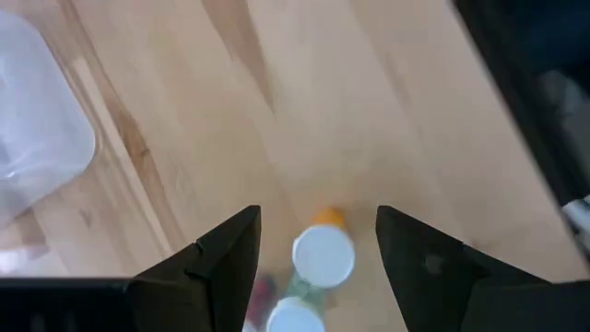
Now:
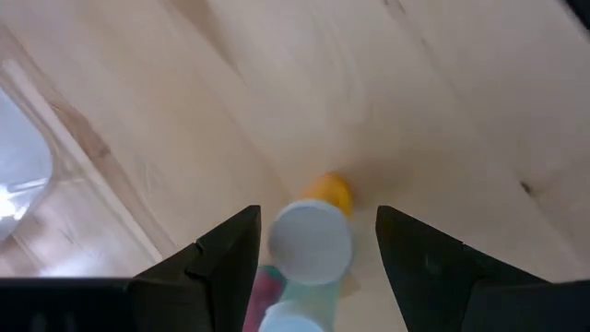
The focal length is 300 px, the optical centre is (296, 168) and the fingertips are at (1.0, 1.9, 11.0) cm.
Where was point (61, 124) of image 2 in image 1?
[111, 121]
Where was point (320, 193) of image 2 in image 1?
[327, 220]
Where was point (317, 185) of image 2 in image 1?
[321, 214]
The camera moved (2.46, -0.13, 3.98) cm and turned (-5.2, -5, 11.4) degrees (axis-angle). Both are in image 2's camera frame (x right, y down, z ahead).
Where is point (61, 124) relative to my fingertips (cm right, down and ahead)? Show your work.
Same point in image 1: (111, 121)
Lens distortion: small
Corrected for the turn = (111, 121) rotated by (5.2, 5, -11.4) degrees = (135, 130)
Disparity in x = 135 − 61 = 74 px
Pixels from centre = 135 − 296 = -161 px
Depth = (focal length × move right − pixels from centre × move ahead) / disparity = (300 × 2.46 − (-161) × 3.98) / 74 = (738 − (-640.78)) / 74 = 1378.78 / 74 = 18.6 cm
Right of the camera ≈ -14.9 cm
Down from the camera ≈ -2.7 cm
From the fingertips = (right, down, depth) − fingertips = (-14.9, -2.7, 18.6) − (1.0, 1.9, 11.0) = (-15.9, -4.6, 7.6) cm
Between the fingers? no
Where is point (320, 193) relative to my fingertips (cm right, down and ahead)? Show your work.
Same point in image 1: (327, 220)
Lens distortion: small
Corrected for the turn = (327, 220) rotated by (5.2, 5, -11.4) degrees = (360, 183)
Disparity in x = 360 − 320 = 40 px
Pixels from centre = 360 − 296 = 64 px
Depth = (focal length × move right − pixels from centre × move ahead) / disparity = (300 × 2.46 − 64 × 3.98) / 40 = (738 − 254.72) / 40 = 483.28 / 40 = 12.1 cm
Right of the camera = (x − centre x) × depth / focal length = (320 − 296) × 12.1 / 300 = 1.0 cm
Down from the camera = (y − centre y) × depth / focal length = (193 − 168) × 12.1 / 300 = 1.0 cm
From the fingertips = (right, down, depth) − fingertips = (1.0, 1.0, 12.1) − (1.0, 1.9, 11.0) = (0.0, -0.9, 1.1) cm
Between the fingers? maybe
